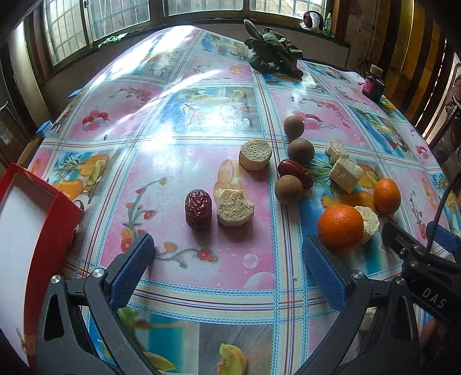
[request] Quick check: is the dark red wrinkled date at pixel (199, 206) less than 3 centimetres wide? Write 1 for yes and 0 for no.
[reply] 1
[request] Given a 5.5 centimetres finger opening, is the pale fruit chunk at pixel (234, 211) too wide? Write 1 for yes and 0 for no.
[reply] 0
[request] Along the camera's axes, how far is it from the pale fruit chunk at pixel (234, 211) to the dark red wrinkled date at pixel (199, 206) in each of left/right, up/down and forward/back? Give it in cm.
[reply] Left 2.2 centimetres, up 0.3 centimetres, back 0.1 centimetres
